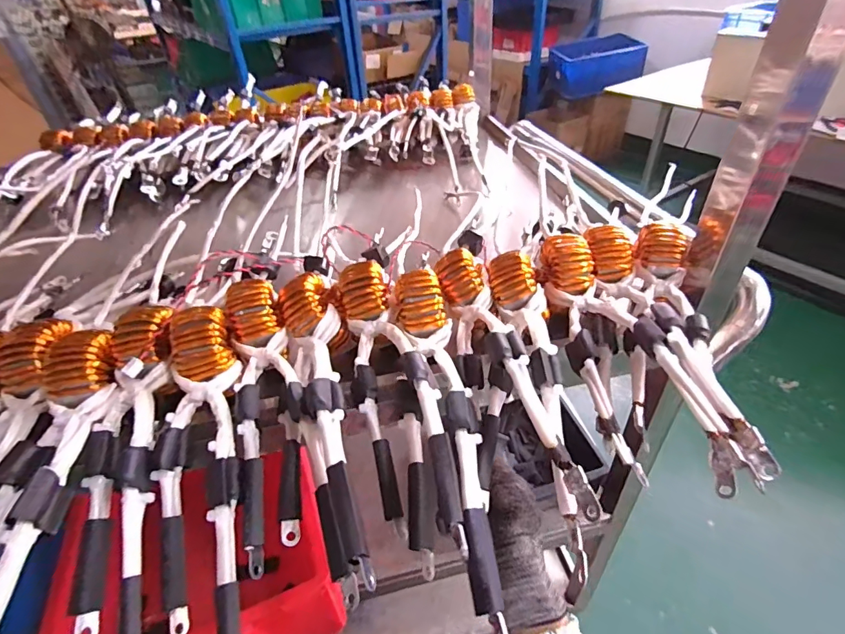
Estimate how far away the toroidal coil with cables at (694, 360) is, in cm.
36.8
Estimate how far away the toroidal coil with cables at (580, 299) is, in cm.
38.8
